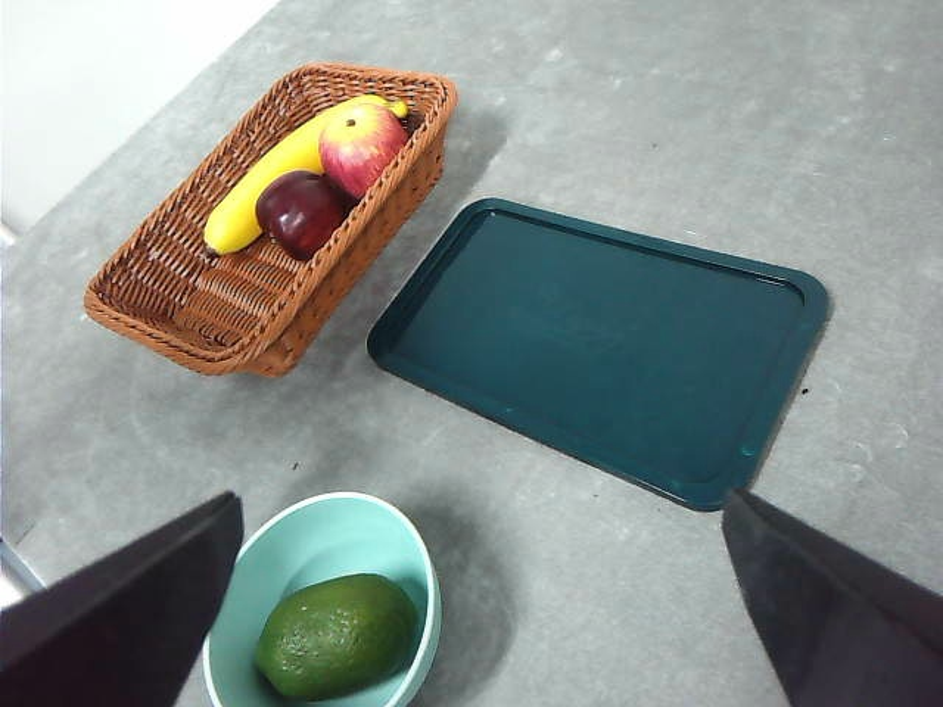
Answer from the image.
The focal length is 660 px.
The side offset from the fingertips to the flat dark teal tray at (603,339) works out to 7.6cm right.
In the gripper's forward direction, the gap from the tips to the flat dark teal tray at (603,339) measures 29.2cm.
